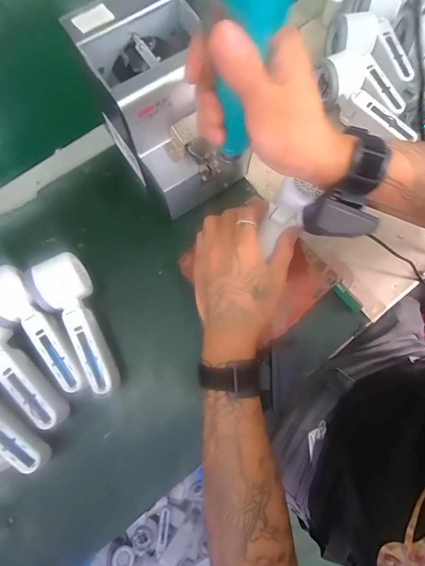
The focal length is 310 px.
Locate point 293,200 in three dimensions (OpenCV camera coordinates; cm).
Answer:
(9.2, -9.3, 35.4)

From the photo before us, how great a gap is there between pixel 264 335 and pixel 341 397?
0.221m

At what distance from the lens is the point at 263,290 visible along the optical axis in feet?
0.976

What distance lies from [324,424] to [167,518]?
628 millimetres

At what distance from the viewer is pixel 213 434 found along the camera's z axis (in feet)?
0.927

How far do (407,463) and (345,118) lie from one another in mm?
457

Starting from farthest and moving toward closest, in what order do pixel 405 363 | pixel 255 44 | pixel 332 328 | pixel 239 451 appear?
1. pixel 405 363
2. pixel 332 328
3. pixel 239 451
4. pixel 255 44

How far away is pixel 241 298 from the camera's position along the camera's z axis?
0.971ft

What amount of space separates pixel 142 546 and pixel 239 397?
76.4 centimetres

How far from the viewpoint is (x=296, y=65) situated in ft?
0.731

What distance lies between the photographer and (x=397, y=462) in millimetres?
367

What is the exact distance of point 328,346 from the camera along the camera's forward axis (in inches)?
14.84

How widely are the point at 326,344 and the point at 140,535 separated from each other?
76.6 cm

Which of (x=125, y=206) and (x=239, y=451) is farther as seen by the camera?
(x=125, y=206)

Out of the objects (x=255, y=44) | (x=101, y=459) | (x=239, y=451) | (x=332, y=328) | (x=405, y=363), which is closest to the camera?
(x=255, y=44)

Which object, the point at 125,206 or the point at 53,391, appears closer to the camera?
the point at 53,391

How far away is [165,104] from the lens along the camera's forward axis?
0.311m

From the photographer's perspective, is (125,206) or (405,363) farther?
(405,363)

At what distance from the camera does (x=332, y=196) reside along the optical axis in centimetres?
27.9

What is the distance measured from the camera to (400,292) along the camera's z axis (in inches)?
15.36

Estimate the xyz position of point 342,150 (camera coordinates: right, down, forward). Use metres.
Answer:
(0.109, -0.110, 0.260)

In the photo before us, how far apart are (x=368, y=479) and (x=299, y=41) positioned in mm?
442

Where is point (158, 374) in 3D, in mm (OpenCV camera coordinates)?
(-67, 114, 378)
